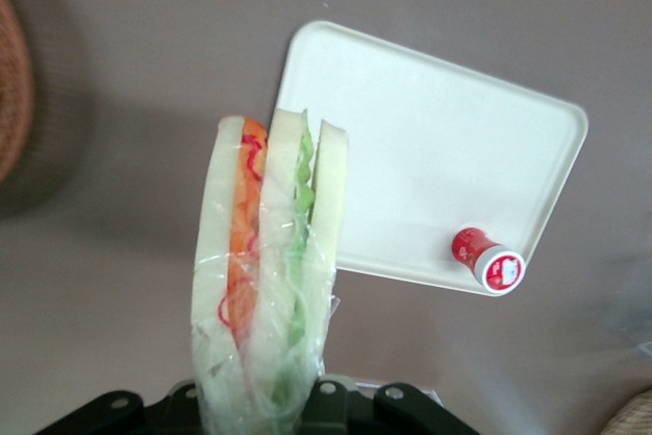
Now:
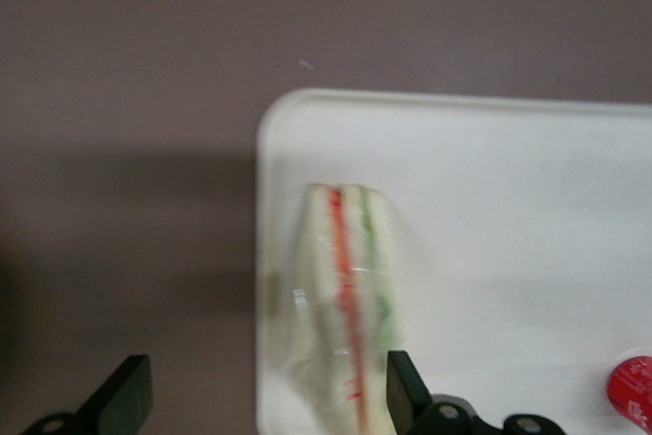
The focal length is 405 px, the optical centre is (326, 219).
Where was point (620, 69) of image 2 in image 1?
[495, 57]
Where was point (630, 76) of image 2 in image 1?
[499, 62]
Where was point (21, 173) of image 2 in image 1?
[119, 27]
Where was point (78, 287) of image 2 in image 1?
[142, 117]
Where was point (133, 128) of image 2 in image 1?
[206, 16]
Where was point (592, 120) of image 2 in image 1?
[475, 82]
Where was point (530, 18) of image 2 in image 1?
[456, 13]
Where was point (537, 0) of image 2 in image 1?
[462, 4]
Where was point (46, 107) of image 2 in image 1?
out of view
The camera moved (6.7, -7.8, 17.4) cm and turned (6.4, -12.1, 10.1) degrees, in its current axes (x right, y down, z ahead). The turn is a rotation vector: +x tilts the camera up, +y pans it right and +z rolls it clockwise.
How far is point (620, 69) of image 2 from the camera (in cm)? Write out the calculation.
Same point in image 1: (495, 57)
Lens distortion: small
With the camera's turn undone = (495, 57) rotated by (-6.4, 12.1, -10.1) degrees = (565, 57)
Disparity in x = 565 - 620 = -55 px
Pixels from centre = 565 - 326 = 239 px
Depth = (focal length * move right - pixels from centre * move ahead) / disparity = (405 * 6.7 - 239 * 17.4) / (-55) = (2713.5 - 4158.6) / (-55) = -1445.1 / (-55) = 26.3 cm
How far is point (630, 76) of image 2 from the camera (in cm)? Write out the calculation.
Same point in image 1: (499, 62)
Lens distortion: small
With the camera's turn undone = (499, 62) rotated by (-6.4, 12.1, -10.1) degrees = (571, 60)
Disparity in x = 571 - 630 = -59 px
Pixels from centre = 571 - 326 = 245 px
Depth = (focal length * move right - pixels from centre * move ahead) / disparity = (405 * 6.7 - 245 * 17.4) / (-59) = (2713.5 - 4263) / (-59) = -1549.5 / (-59) = 26.3 cm
